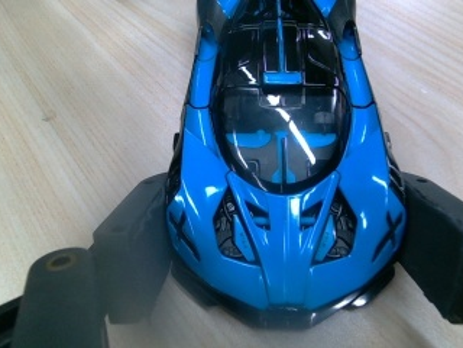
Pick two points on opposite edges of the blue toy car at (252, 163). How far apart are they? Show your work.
Real span ≈ 5.7 cm
Edges: (171, 163), (394, 163)
Span in the image = 394 - 171 = 223 px
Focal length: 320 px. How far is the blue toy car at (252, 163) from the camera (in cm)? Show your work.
Distance = focal length * real span / span in the image = 320 * 5.7 / 223 = 8.2 cm
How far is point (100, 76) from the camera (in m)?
0.144
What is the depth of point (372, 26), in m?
0.160
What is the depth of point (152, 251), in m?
0.072
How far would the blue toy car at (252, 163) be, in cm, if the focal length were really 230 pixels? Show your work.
Distance = focal length * real span / span in the image = 230 * 5.7 / 223 = 5.9 cm
